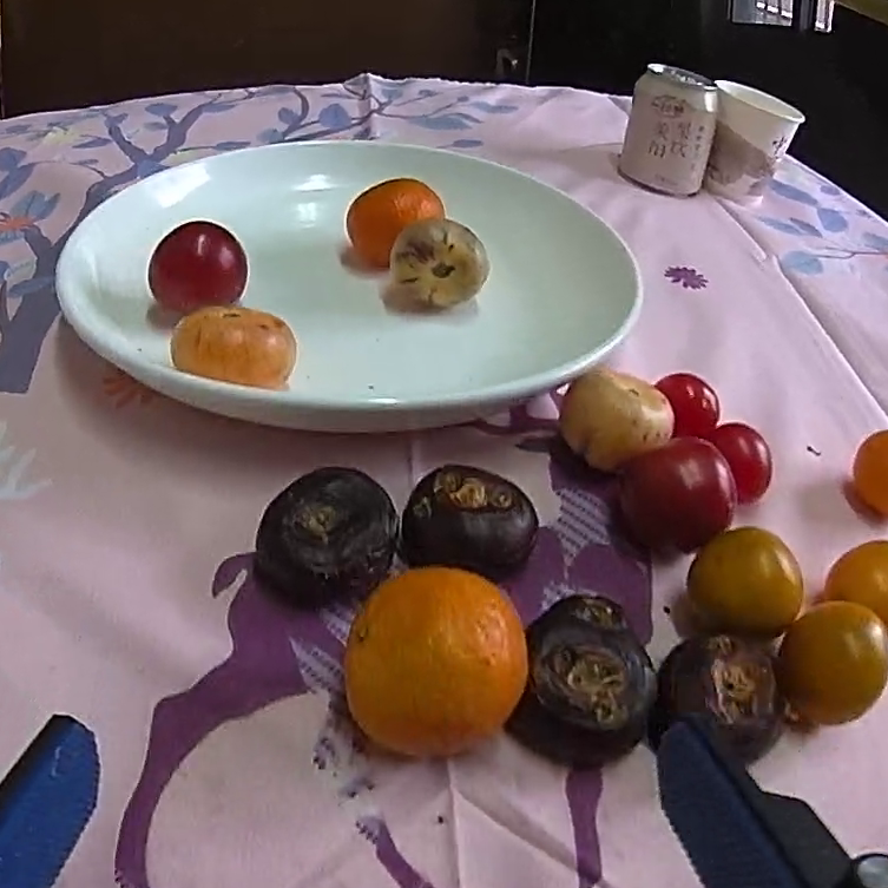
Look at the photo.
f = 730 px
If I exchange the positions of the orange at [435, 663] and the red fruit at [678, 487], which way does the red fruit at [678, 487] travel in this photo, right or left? Left.
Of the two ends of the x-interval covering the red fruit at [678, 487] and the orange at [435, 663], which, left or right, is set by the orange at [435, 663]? Left.
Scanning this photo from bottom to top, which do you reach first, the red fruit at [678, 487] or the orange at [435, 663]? The orange.
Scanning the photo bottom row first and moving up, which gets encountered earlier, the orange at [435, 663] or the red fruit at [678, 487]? The orange.
